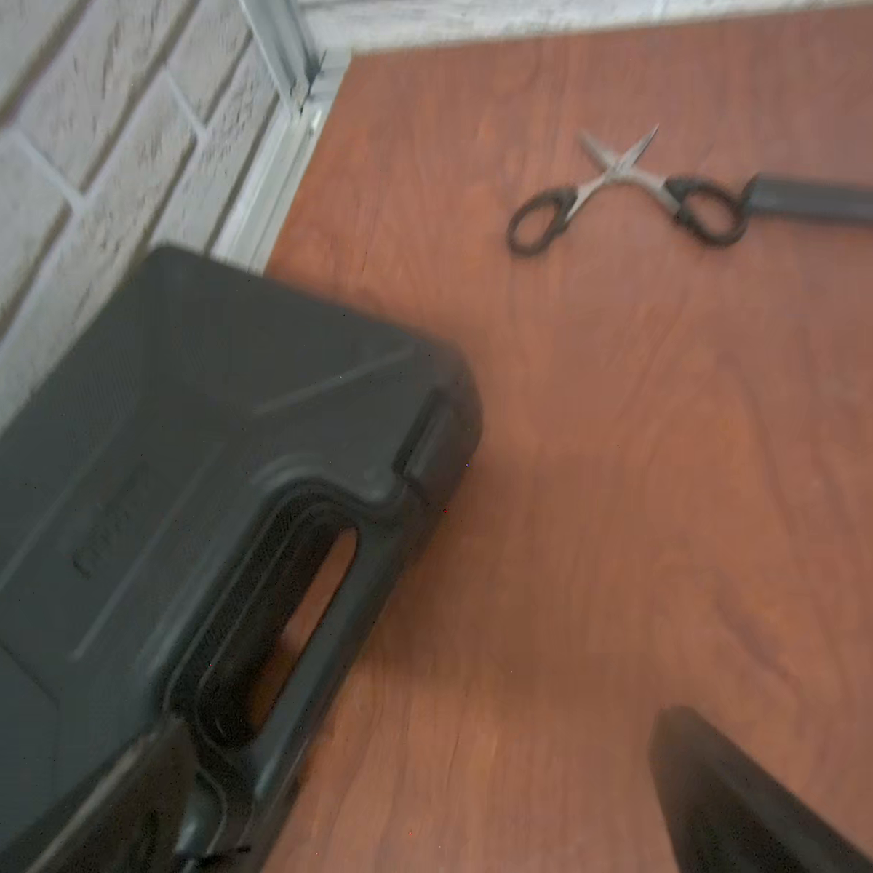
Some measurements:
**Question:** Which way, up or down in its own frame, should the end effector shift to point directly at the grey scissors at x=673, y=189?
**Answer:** up

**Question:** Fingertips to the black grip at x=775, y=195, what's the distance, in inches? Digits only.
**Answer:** 11.4

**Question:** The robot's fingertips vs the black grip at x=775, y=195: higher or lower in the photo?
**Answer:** lower

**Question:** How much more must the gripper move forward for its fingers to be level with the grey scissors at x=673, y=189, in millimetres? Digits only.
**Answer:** 239

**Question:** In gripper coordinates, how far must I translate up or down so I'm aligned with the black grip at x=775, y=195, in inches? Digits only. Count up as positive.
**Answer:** +3.2

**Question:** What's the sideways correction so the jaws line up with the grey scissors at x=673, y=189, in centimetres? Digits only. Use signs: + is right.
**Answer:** +13.6

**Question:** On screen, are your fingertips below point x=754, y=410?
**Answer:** yes

